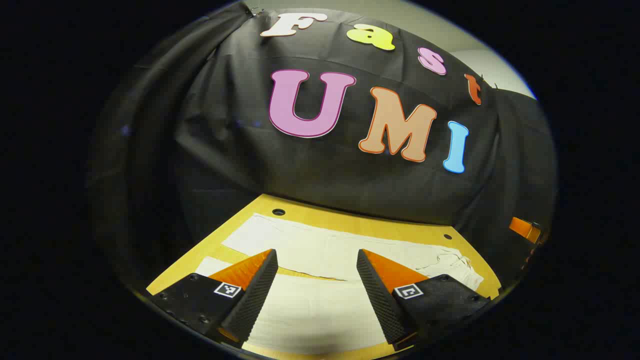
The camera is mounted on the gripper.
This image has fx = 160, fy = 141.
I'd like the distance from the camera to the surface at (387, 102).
424 mm

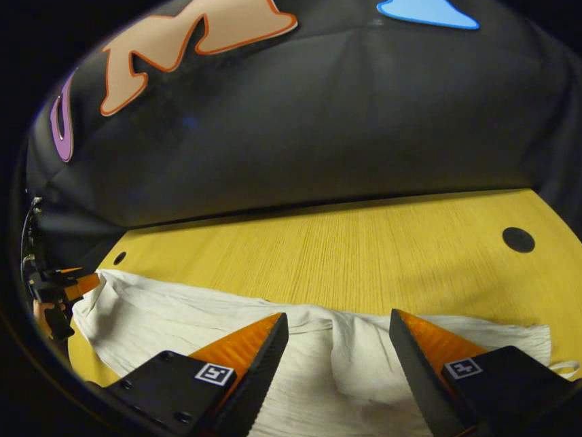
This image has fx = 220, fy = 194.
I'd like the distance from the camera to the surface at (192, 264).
318 mm

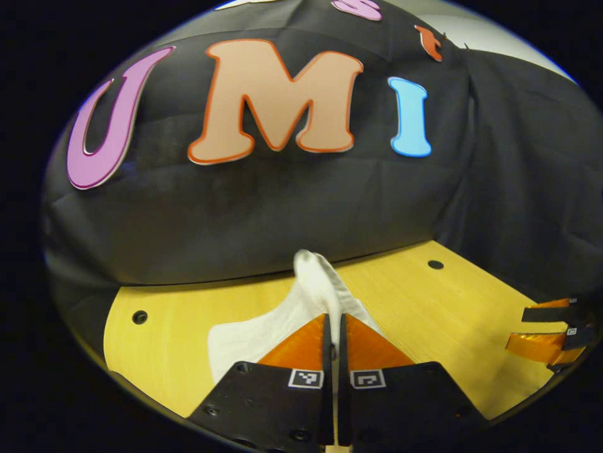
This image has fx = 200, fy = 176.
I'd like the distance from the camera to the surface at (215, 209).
341 mm

